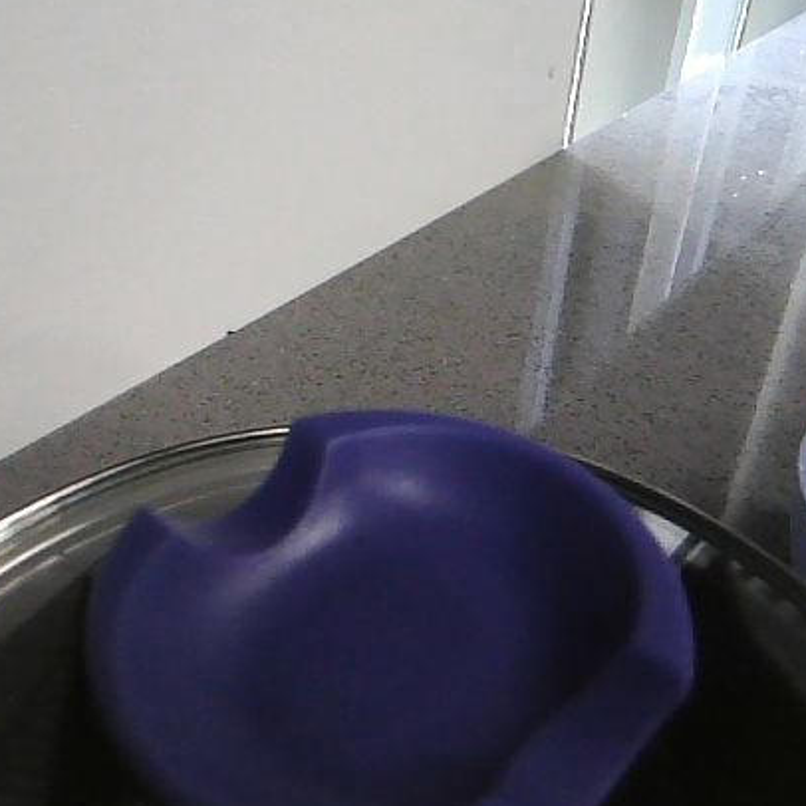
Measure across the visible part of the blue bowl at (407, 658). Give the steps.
Real size ≈ 5.7 cm
Opposite edges: (90, 638), (691, 638)
Size in pixels = 691 − 90 = 601 px
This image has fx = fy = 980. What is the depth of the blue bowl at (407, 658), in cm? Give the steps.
Depth = focal length × real size ÷ size in pixels = 980 × 5.7 ÷ 601 = 9.3 cm
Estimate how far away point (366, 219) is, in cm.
53.9
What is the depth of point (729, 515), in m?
0.401
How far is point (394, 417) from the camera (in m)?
0.118
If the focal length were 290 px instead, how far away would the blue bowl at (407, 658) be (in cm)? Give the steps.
Depth = focal length × real size ÷ size in pixels = 290 × 5.7 ÷ 601 = 2.8 cm
